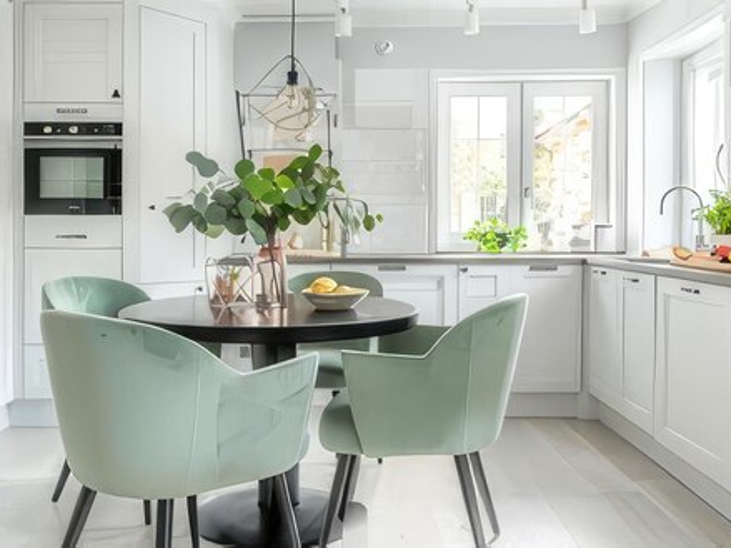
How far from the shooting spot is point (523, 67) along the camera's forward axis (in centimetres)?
473

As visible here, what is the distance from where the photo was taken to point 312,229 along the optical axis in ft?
15.8

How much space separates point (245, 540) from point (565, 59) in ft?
11.7

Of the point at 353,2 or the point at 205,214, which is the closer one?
the point at 205,214

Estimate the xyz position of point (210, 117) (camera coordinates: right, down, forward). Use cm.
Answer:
(-88, -88, 417)

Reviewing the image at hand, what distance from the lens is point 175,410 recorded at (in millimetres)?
1692

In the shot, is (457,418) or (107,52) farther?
(107,52)

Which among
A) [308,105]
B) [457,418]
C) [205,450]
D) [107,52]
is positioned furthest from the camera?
[107,52]

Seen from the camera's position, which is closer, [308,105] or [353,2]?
[308,105]

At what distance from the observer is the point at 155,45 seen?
3932 mm

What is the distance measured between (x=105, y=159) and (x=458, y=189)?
2.21 m

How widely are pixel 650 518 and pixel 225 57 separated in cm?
330

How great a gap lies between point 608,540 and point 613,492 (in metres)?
0.54

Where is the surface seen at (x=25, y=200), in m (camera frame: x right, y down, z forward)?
(-1.79, -0.39, 3.83)

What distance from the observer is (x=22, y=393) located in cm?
386

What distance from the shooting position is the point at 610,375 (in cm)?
392

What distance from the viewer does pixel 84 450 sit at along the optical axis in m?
1.76

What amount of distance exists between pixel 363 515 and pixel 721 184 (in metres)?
2.70

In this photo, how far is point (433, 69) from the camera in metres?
4.71

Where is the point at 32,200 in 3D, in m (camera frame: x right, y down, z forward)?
(-1.75, -0.39, 3.83)

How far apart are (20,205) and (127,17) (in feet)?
3.74

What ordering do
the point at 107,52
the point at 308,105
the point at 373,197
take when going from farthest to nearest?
the point at 373,197 → the point at 107,52 → the point at 308,105

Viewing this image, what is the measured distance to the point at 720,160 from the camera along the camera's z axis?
4110 millimetres
